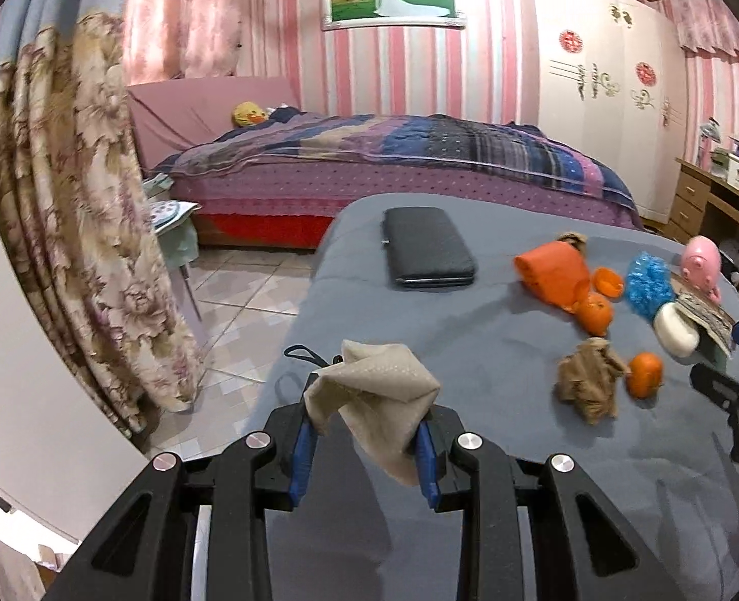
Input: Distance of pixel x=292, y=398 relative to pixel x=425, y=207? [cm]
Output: 30.3
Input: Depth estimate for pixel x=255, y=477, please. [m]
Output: 0.063
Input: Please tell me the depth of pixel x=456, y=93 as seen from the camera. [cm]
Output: 238.4
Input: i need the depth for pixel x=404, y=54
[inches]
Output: 88.4
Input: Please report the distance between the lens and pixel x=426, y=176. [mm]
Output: 1040
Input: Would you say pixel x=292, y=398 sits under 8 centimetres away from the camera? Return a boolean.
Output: False
